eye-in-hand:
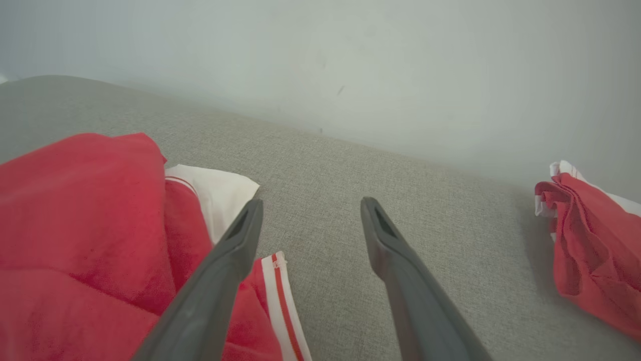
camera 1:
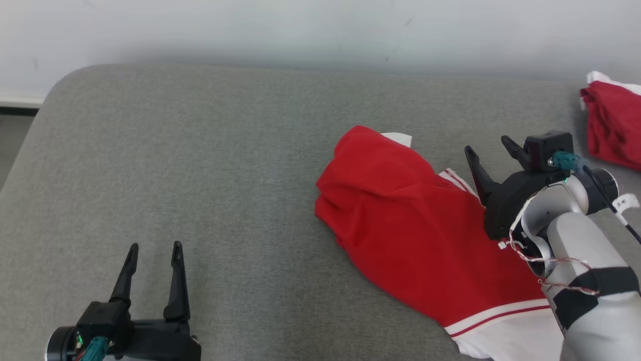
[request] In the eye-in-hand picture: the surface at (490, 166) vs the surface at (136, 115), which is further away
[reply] The surface at (490, 166) lies farther out.
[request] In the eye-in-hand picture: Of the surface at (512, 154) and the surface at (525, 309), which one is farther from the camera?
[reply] The surface at (512, 154) is farther.
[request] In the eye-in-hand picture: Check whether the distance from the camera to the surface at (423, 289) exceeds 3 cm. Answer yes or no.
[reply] Yes.
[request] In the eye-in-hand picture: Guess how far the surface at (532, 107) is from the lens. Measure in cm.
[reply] 33.6 cm, roughly.
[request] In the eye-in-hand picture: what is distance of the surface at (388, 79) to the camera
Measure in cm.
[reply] Close to 37.4 cm.
